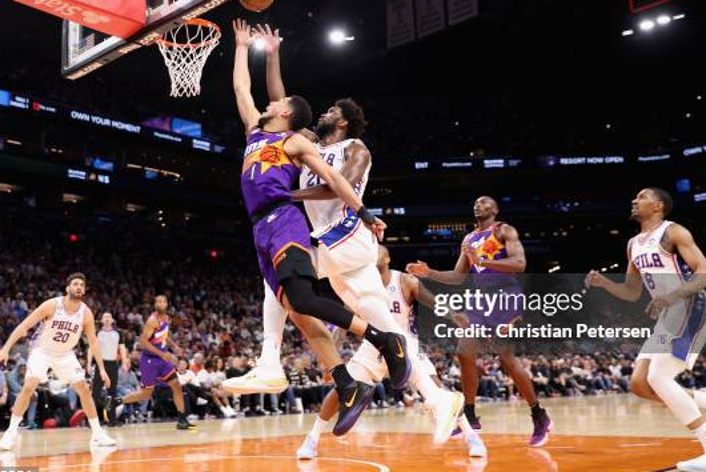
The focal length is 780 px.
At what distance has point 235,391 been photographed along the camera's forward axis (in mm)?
4607

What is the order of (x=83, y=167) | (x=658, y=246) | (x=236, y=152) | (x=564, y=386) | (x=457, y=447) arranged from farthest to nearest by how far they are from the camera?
(x=236, y=152) → (x=83, y=167) → (x=564, y=386) → (x=457, y=447) → (x=658, y=246)

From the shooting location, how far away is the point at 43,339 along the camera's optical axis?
843 cm

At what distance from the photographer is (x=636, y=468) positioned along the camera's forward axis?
17.5 ft

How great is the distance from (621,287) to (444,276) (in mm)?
1630

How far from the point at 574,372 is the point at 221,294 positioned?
38.0ft

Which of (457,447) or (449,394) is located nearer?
(449,394)

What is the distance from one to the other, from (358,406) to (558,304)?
32439mm

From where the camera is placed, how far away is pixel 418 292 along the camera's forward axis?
23.7ft

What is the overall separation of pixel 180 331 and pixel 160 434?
351 inches

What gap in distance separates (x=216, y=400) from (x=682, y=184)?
28.0 meters

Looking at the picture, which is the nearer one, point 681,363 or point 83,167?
point 681,363

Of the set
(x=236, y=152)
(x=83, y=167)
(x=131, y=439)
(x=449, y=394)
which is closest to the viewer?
(x=449, y=394)

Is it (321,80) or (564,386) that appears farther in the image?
(321,80)

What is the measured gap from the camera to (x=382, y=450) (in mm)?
7143

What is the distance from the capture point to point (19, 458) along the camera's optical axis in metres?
7.13

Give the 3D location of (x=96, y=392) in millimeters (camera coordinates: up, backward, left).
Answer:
(-2483, -12347, 4070)

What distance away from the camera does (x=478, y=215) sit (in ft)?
24.8

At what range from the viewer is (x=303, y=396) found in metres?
16.7

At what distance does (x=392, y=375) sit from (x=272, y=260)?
0.96 metres

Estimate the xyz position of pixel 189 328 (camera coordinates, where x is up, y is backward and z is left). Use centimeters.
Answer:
(-243, -2045, 429)

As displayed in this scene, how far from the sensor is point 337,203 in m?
5.25

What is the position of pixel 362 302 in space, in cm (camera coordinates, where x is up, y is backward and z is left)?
(-42, -493, -6)
